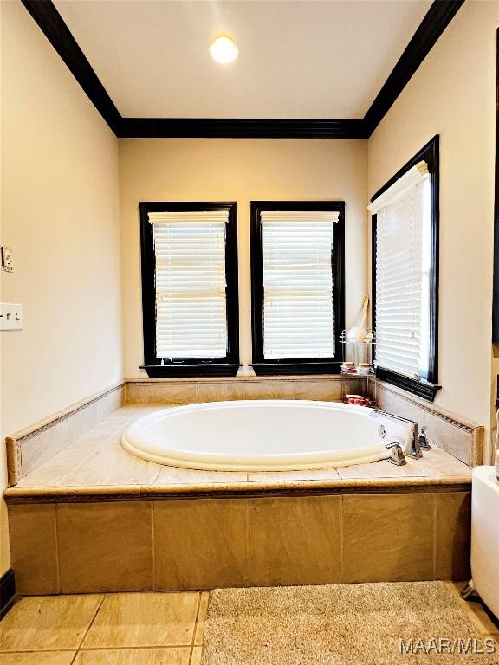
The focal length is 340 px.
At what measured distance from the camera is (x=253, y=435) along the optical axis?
2.40 m

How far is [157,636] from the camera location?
4.04 ft

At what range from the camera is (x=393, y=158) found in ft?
7.25

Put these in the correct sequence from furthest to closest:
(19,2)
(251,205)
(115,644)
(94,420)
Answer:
1. (251,205)
2. (94,420)
3. (19,2)
4. (115,644)

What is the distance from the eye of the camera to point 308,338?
2.69 meters

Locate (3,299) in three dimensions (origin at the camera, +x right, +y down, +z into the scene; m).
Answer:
(-0.99, -0.13, 1.38)

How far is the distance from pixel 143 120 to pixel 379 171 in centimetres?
173

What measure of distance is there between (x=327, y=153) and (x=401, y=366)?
1.68 metres

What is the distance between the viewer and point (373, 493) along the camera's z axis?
142 cm

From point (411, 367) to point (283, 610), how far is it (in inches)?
54.6

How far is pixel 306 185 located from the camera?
263 centimetres

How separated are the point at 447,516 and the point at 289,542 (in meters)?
0.67

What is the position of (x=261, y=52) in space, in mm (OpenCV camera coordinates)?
(63, -1509, 1852)

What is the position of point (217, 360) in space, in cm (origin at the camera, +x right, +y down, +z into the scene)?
(-25, 22, 268)

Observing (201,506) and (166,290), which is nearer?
(201,506)

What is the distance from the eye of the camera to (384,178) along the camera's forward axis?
236 cm

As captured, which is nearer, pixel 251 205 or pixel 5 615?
pixel 5 615

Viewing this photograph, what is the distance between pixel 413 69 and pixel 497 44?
2.27ft

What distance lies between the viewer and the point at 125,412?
244 cm

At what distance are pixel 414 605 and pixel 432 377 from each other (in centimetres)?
98

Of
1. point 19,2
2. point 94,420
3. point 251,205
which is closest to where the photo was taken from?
point 19,2

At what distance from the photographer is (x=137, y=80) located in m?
2.08

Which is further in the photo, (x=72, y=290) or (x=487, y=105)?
(x=72, y=290)
